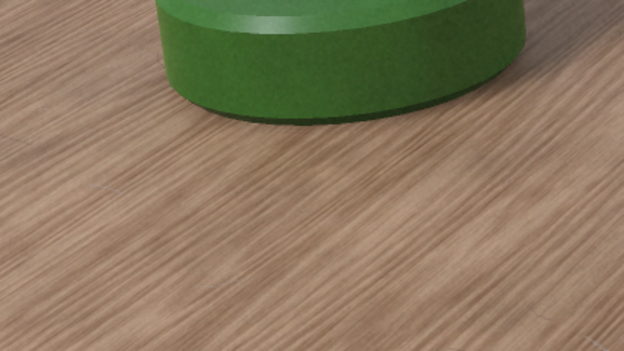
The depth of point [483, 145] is 24 in.
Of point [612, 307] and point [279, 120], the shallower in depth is point [612, 307].
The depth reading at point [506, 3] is 26 in.
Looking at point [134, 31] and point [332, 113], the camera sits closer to point [332, 113].
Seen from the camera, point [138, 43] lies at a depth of 29 in.
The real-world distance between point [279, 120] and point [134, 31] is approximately 5 in.
